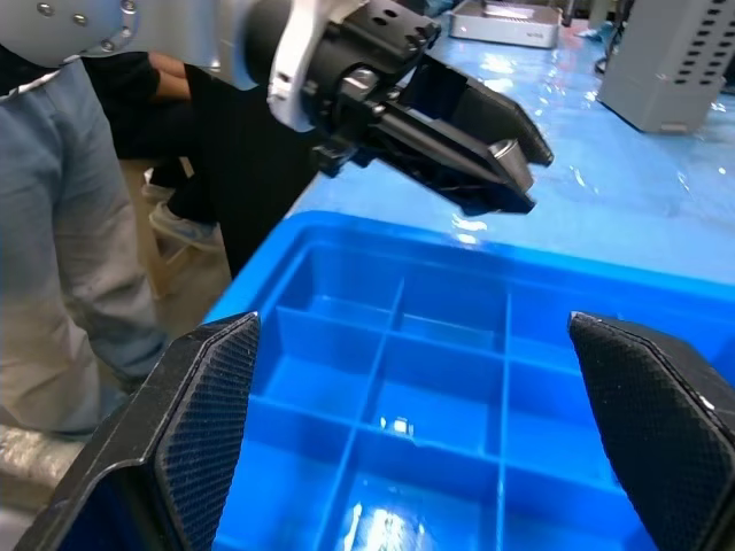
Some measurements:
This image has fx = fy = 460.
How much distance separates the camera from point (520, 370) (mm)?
Close to 195 millimeters.
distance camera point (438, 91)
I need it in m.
Maybe 0.214 meters.
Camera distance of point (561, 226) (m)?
The depth is 0.356 meters.
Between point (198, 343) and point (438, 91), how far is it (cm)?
Just about 18.1 centimeters.
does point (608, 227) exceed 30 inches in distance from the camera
No
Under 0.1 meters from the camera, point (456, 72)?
No
